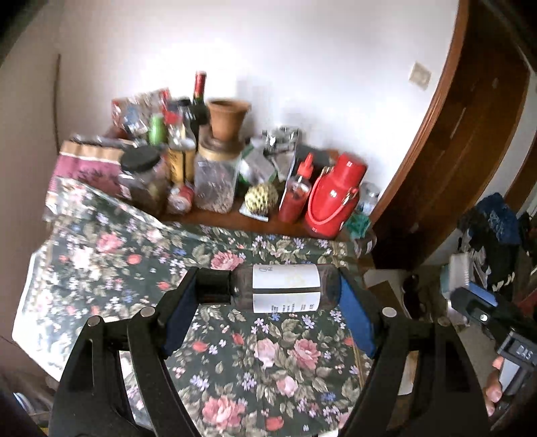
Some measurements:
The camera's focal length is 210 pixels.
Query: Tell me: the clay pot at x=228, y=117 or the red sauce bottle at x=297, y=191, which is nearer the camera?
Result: The clay pot
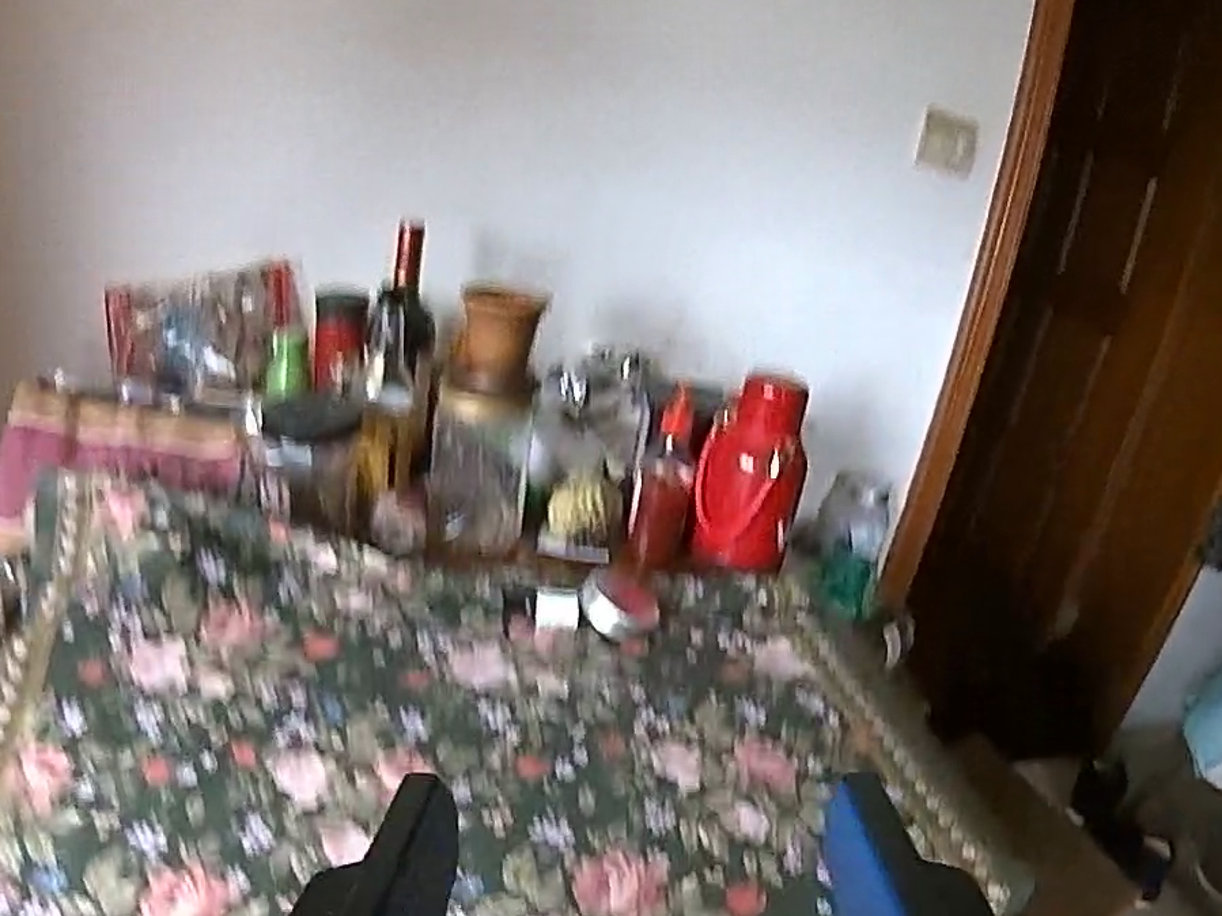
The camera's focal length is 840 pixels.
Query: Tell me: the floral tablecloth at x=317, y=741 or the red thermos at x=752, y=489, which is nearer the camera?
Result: The floral tablecloth
